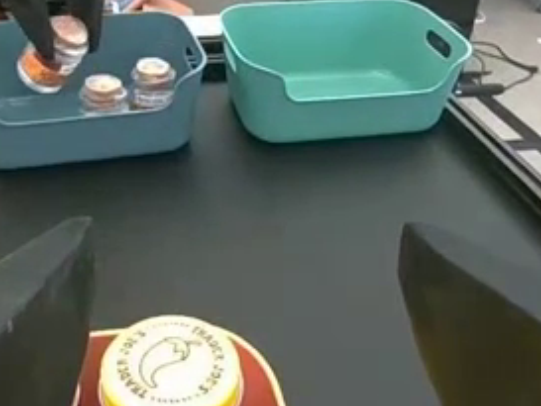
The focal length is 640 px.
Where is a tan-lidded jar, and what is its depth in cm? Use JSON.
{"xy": [169, 363], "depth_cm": 22.2}
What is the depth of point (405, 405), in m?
0.335
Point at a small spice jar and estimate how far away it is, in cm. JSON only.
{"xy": [44, 76], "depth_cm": 51.8}
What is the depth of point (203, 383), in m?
0.214
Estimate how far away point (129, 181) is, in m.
0.509
